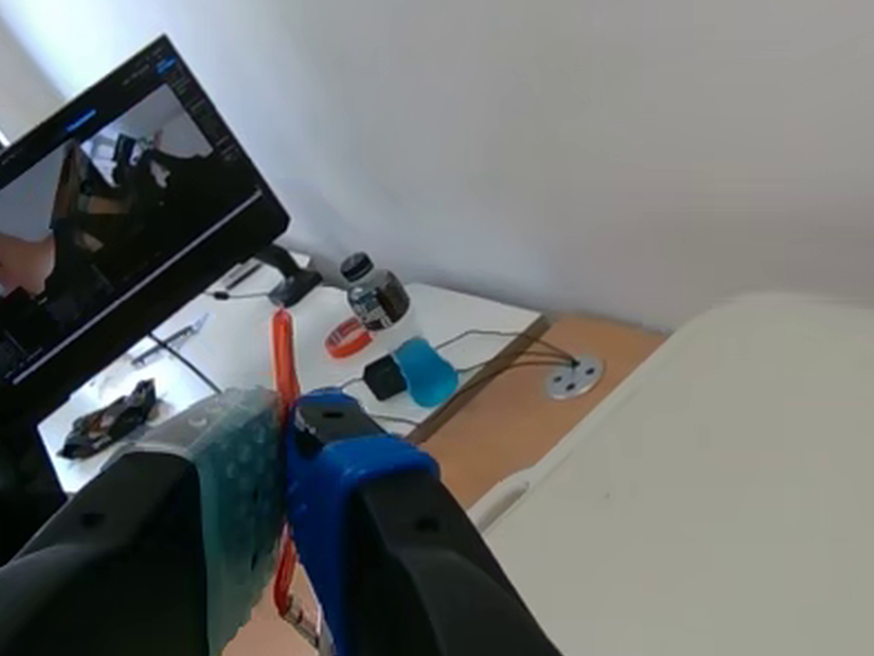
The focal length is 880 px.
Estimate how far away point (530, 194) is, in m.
1.062
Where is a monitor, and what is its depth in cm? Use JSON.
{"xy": [94, 227], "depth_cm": 142.6}
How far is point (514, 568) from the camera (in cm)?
55.2
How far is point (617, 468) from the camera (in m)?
0.571
